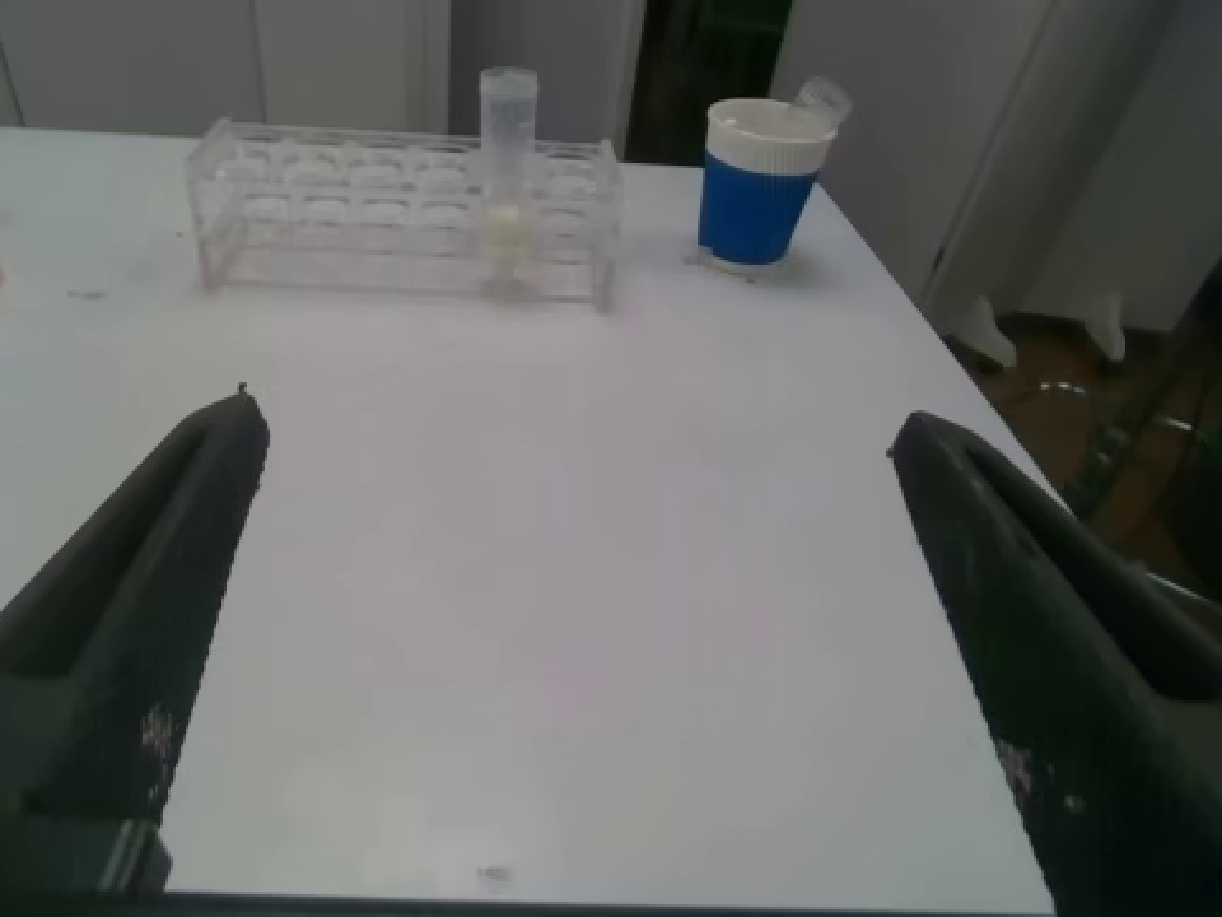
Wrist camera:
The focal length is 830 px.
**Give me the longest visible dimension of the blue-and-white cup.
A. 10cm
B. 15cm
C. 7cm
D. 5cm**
A.

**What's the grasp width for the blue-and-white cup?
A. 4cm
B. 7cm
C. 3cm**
B.

